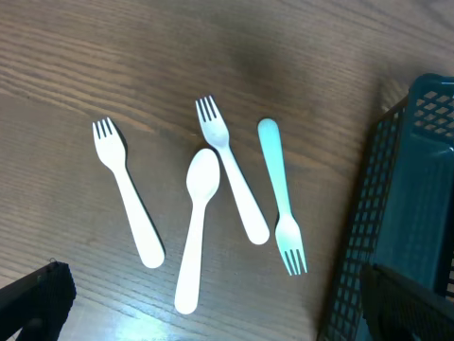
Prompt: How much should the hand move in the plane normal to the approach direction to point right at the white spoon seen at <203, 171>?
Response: Left by 0.8 centimetres / down by 6.6 centimetres.

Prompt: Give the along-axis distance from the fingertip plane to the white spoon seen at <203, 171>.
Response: About 20.8 centimetres.

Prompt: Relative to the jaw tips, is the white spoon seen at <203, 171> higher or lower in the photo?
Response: Higher.

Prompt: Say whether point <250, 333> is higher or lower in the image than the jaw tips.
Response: Lower.

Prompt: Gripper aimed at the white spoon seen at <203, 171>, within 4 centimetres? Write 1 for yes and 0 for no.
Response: 0

